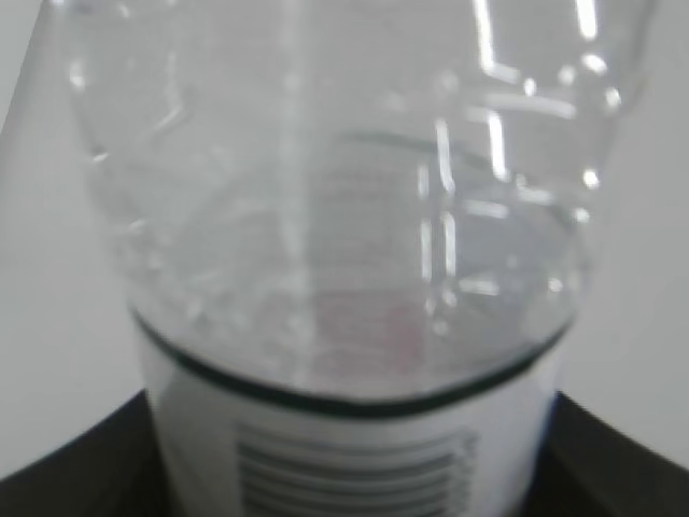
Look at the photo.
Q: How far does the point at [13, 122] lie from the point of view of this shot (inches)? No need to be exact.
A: 16 inches from the camera.
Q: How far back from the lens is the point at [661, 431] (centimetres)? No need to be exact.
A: The point at [661, 431] sits about 28 centimetres away.
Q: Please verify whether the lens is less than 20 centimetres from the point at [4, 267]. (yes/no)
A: no
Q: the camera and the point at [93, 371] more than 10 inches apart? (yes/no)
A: yes
